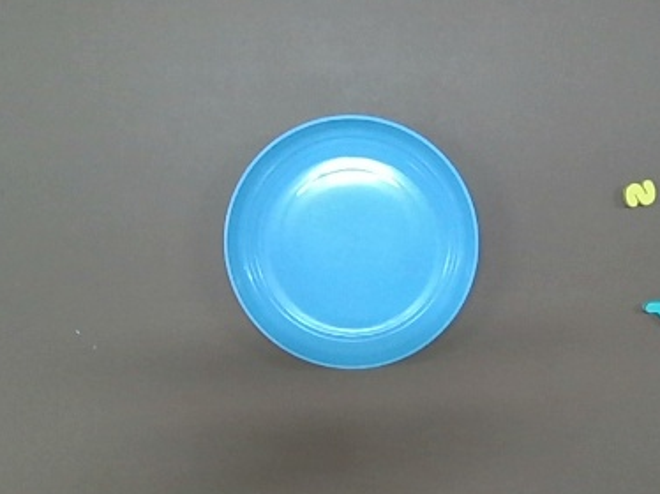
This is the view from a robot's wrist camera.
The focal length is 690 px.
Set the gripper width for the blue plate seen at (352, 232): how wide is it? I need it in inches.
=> Roughly 7.7 inches.
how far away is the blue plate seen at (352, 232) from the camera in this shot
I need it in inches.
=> Roughly 21.6 inches.
